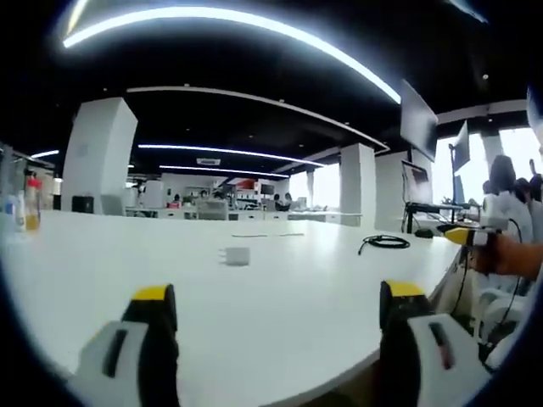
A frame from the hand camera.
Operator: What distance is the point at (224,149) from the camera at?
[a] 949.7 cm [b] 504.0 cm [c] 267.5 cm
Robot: b
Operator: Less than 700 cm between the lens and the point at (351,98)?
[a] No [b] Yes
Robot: b
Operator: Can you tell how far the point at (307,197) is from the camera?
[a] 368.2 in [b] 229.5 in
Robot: b
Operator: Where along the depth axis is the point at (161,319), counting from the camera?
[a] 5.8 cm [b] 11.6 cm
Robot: a
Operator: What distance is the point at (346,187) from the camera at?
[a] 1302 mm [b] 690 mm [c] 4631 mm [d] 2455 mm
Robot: c
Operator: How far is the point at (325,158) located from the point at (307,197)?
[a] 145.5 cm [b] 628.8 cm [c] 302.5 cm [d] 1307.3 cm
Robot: a
